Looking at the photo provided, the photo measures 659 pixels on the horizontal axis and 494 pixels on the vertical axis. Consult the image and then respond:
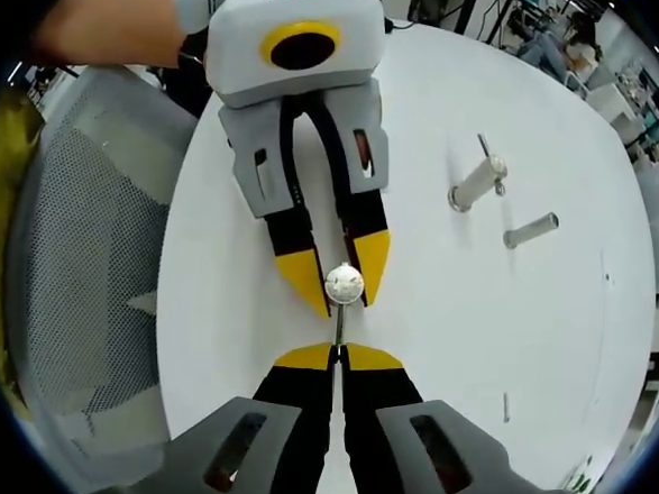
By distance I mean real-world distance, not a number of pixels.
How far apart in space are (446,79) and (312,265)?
307mm

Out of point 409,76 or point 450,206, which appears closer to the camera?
point 450,206

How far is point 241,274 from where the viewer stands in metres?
0.181

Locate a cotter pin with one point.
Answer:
[339, 326]

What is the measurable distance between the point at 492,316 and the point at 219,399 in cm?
24.6

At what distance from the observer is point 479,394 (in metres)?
0.151

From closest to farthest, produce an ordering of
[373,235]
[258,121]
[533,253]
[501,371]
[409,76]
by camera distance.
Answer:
[258,121] < [373,235] < [501,371] < [533,253] < [409,76]

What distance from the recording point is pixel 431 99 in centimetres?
22.2

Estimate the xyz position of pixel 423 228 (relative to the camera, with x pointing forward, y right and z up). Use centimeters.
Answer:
(18.7, 7.8, 1.5)

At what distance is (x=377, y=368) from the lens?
87 mm

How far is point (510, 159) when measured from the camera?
204mm

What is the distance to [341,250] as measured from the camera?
18.4 centimetres

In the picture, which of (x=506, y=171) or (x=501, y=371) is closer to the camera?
(x=506, y=171)

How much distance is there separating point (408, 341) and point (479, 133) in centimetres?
23.8

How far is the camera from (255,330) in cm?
17.1

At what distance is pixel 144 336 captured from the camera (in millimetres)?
273

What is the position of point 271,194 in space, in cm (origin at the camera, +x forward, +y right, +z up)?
(11.6, -3.0, 2.6)

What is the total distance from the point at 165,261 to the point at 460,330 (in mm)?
267
